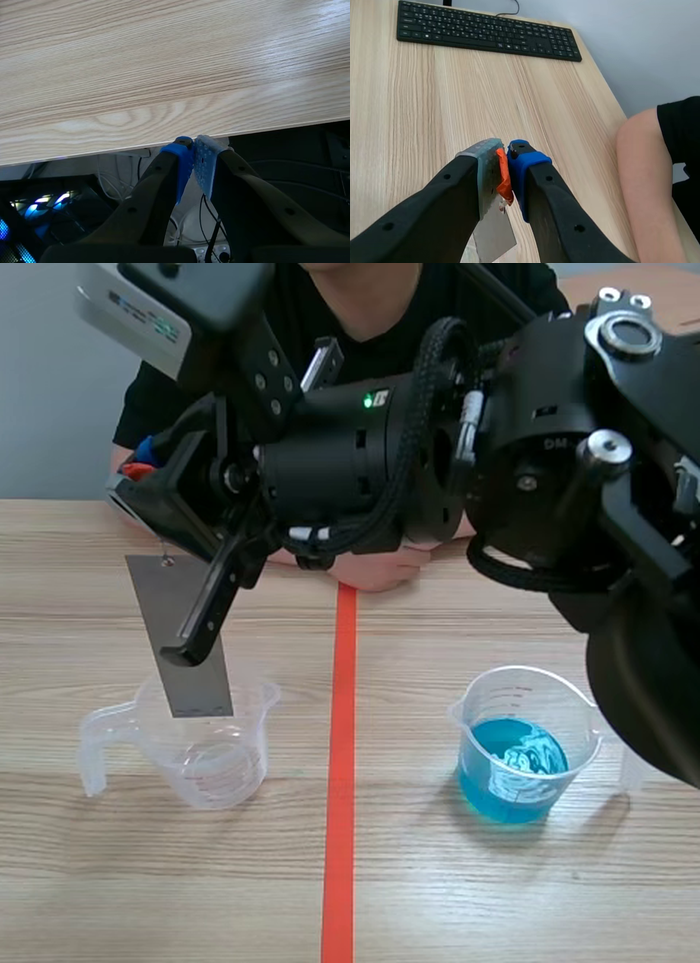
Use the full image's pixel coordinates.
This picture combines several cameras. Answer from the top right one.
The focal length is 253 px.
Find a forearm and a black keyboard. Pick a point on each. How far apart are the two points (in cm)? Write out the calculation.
Forearm: pixel (648, 202), depth ≈ 38.1 cm
Black keyboard: pixel (488, 29), depth ≈ 56.3 cm
Gap in the image plane ≈ 44.1 cm
Depth gap = 56.3 - 38.1 = 18.2 cm
Distance = √(gap in the image plane² + depth gap²) = √(44.1² + 18.2²) = 47.7 cm
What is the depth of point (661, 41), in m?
0.630
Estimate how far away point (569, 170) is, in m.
0.431
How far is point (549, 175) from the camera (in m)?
0.093
